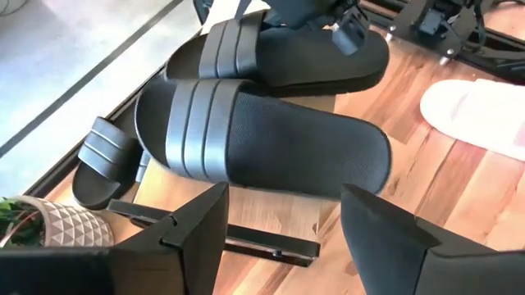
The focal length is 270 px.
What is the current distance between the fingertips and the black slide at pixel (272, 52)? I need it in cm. 20.9 cm
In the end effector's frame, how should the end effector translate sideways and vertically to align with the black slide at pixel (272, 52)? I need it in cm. left by 0.2 cm, then up by 5.6 cm
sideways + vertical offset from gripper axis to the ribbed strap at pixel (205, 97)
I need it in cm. left by 6.4 cm, then up by 1.7 cm
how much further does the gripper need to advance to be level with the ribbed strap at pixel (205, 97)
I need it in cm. 14.6 cm
